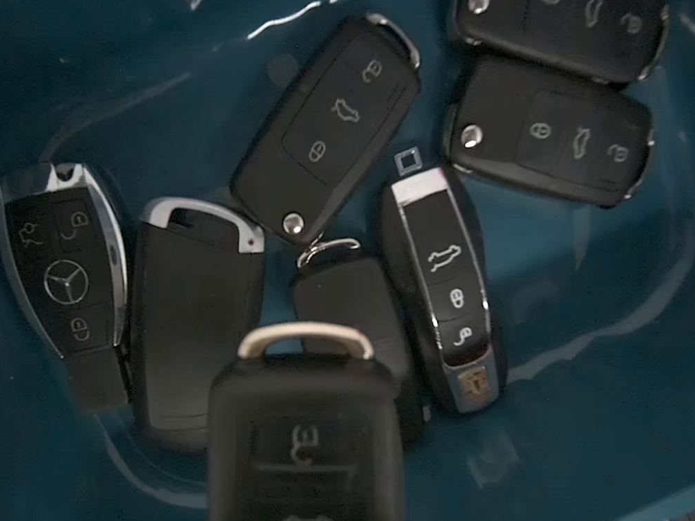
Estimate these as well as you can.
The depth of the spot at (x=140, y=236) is 13 centimeters.
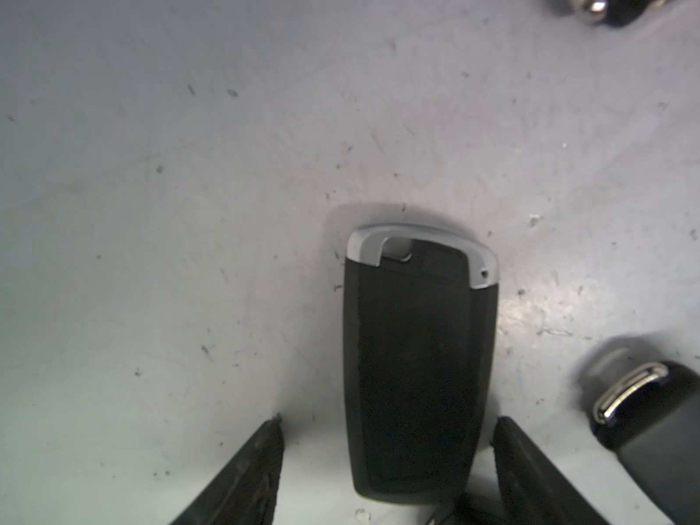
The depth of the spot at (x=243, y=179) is 8 centimeters.
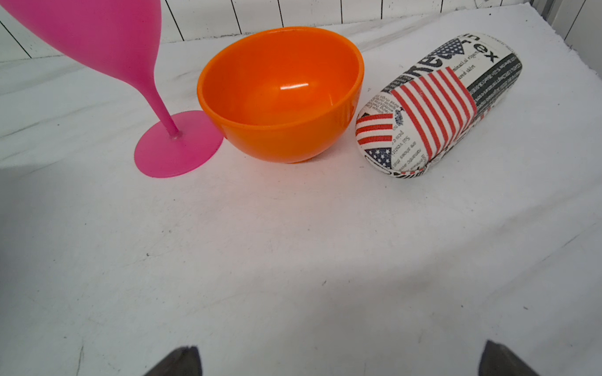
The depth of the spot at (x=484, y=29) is 31 centimeters.
